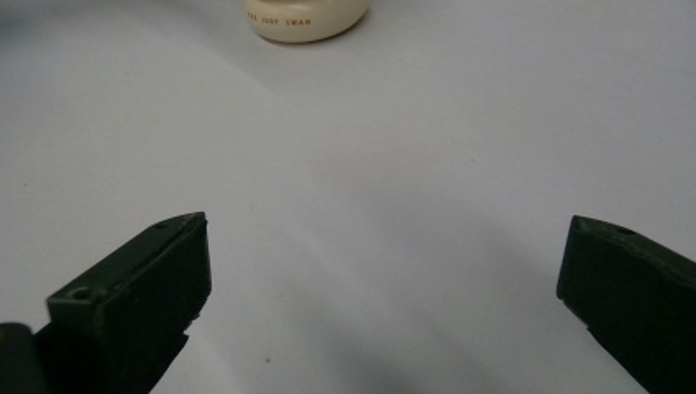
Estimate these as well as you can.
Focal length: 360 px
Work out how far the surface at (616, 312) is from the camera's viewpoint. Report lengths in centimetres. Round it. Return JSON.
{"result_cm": 7}
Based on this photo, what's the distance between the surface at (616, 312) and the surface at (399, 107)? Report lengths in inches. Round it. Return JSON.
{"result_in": 7}
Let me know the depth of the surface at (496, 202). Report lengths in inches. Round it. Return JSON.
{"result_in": 6}
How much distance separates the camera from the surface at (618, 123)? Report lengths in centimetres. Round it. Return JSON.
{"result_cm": 19}
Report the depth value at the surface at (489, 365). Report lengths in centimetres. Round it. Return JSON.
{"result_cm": 12}
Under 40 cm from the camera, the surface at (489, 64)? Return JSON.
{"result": true}
